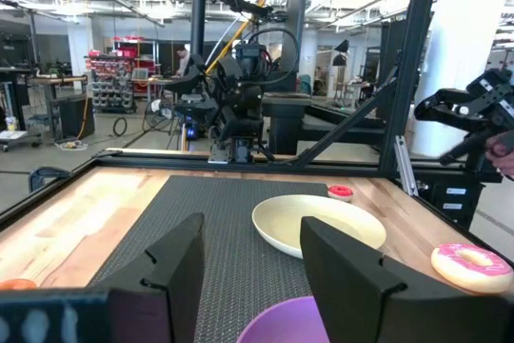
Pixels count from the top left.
<question>gripper has to go left to reach the cream donut near x=468, y=265? (yes/no)</question>
<answer>no</answer>
<question>At what distance from the camera does the cream donut near x=468, y=265 appear? Use inches. Just the number.</question>
<answer>14.2</answer>
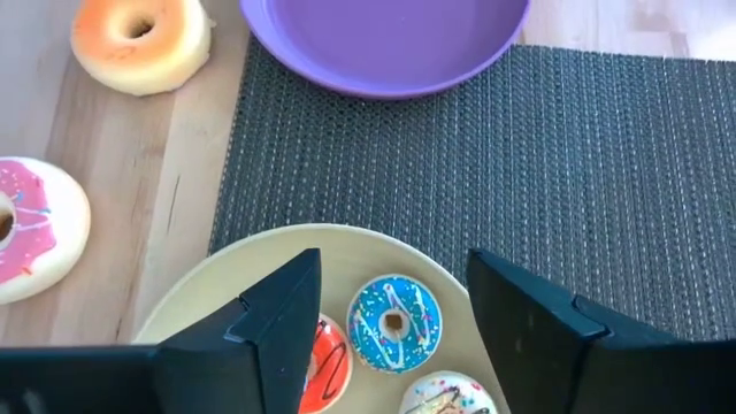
<question>gripper has to go left to reach the cream donut near x=44, y=205? (yes/no)</question>
<answer>yes</answer>
<question>At what distance from the camera does the cream donut near x=44, y=205 appear? Use inches. Just the number.</question>
<answer>7.9</answer>
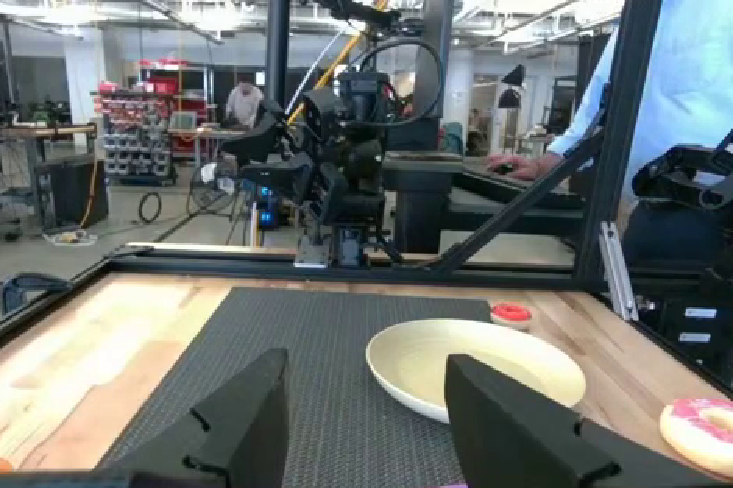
<question>gripper has to go left to reach the cream donut near x=727, y=438? (yes/no)</question>
<answer>no</answer>
<question>At what distance from the camera does the cream donut near x=727, y=438 appear? Use inches. Just the number.</question>
<answer>14.0</answer>
